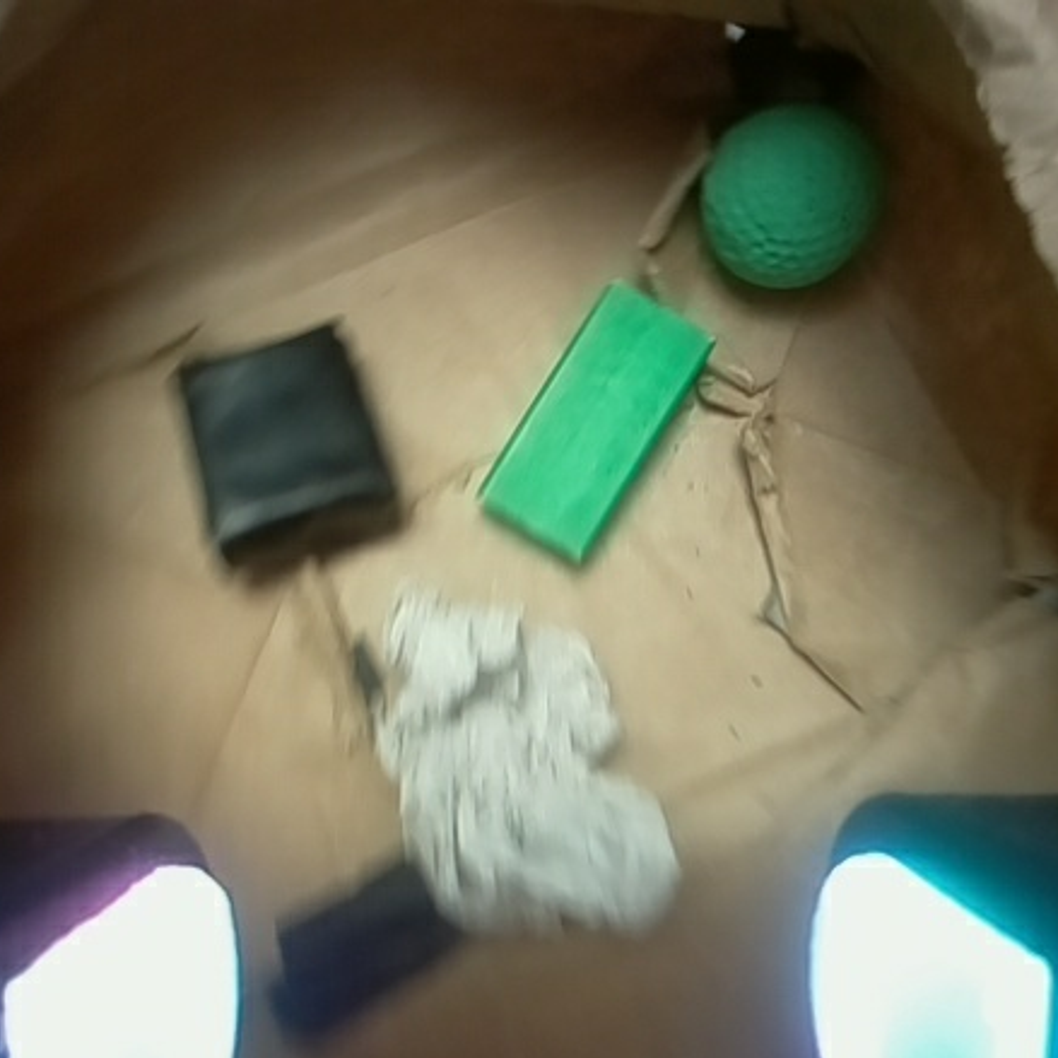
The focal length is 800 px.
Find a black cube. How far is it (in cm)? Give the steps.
Location: (283, 442)
Edges: (195, 464), (367, 407)
Apparent size = √((367 - 195)² + (464 - 407)²) = 181 px
Physical size ≈ 4.0 cm
Distance = focal length × physical size / apparent size = 800 × 4.0 / 181 = 17.7 cm
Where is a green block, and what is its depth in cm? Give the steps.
Location: (594, 420)
Edges: (523, 536), (669, 309)
Apparent size = √((669 - 523)² + (536 - 309)²) = 270 px
Physical size ≈ 6.5 cm
Distance = focal length × physical size / apparent size = 800 × 6.5 / 270 = 19.3 cm
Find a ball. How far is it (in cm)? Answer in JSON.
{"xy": [791, 198], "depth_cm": 17.4}
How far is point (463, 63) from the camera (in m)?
0.200
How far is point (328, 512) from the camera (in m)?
0.173
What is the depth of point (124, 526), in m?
0.198
